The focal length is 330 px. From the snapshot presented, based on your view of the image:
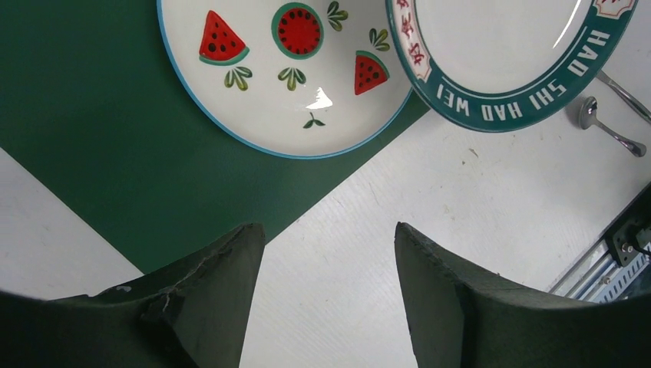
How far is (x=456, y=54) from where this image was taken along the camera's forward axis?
232 mm

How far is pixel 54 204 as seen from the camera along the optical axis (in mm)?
236

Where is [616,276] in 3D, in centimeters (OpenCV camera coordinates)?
(42.3, 13.3, 48.6)

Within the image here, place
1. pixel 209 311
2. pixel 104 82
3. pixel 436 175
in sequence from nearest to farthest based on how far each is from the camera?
pixel 209 311, pixel 104 82, pixel 436 175

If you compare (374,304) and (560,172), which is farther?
(560,172)

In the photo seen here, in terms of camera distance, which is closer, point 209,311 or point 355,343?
point 209,311

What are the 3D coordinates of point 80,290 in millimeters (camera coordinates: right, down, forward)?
(-192, 80, 253)

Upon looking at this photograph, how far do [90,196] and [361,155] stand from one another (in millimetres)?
219

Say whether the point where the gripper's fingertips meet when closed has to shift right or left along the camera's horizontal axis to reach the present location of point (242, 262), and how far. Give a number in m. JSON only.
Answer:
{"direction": "left", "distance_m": 0.030}

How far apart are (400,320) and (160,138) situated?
11.73 inches

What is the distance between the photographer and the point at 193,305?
77mm

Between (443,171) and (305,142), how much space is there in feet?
0.51

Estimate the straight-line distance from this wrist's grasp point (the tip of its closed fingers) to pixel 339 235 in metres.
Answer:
0.17

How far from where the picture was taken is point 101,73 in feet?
0.75

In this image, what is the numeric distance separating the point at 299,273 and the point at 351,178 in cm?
10.2

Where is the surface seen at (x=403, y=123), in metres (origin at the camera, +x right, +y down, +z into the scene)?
(0.070, -0.060, 0.317)

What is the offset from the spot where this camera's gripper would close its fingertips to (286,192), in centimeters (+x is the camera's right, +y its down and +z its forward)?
(-3.7, -1.4, 14.3)

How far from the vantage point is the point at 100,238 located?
25.0cm

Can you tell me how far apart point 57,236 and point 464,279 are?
0.924ft

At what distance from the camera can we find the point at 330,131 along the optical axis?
28.4 cm

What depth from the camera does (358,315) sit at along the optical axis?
345 millimetres

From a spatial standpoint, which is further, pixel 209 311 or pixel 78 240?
pixel 78 240

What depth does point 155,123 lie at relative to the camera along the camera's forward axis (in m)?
0.25

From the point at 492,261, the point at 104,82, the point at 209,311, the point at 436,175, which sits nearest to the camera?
the point at 209,311

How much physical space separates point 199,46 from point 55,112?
10.7 centimetres

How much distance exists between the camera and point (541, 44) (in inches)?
9.84

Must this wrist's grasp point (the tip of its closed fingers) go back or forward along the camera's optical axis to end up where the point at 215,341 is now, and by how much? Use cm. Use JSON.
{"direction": "back", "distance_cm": 5.8}
